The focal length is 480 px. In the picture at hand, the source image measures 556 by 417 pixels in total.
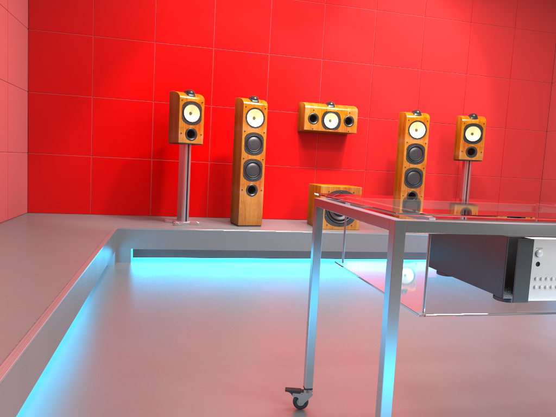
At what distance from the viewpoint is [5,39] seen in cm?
338

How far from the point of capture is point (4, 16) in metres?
3.35

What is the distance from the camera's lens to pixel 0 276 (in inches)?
78.1

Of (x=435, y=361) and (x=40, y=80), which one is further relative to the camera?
(x=40, y=80)

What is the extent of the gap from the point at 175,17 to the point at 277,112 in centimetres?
119

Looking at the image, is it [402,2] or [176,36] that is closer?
[176,36]

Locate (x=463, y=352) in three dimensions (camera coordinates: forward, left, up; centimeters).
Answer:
(209, -80, -62)

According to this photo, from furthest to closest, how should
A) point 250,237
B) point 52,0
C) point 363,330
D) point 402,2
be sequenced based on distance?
point 402,2
point 52,0
point 250,237
point 363,330

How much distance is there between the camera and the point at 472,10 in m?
4.73

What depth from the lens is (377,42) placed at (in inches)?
179

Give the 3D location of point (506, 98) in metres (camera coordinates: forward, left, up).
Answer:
(4.91, -2.33, 1.12)

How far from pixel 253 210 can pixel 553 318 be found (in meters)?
2.21

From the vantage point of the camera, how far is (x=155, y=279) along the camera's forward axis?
306 cm

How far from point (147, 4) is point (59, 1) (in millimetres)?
696

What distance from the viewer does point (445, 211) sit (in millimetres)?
1033

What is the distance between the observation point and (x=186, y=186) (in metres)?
3.84

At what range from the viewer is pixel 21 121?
3822mm

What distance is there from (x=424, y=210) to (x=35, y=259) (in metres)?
1.99

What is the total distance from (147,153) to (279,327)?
2.47 meters

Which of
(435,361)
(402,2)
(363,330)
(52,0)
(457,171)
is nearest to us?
(435,361)

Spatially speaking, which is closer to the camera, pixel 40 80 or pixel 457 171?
pixel 40 80

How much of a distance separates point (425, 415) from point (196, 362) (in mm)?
846

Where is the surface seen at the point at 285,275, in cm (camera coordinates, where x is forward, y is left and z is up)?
(335, -5, -47)
